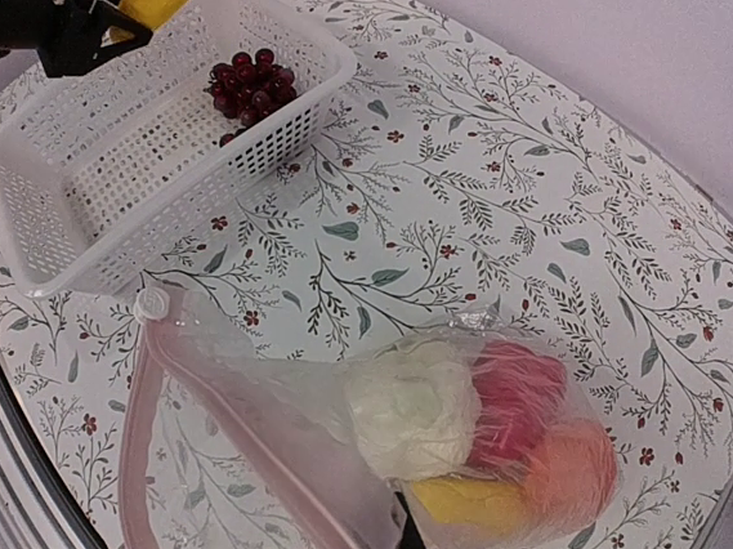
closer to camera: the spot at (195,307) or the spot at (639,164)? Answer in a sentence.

The spot at (195,307) is closer.

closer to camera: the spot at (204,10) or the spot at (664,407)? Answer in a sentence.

The spot at (664,407) is closer.

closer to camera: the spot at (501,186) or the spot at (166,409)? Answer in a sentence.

The spot at (166,409) is closer.

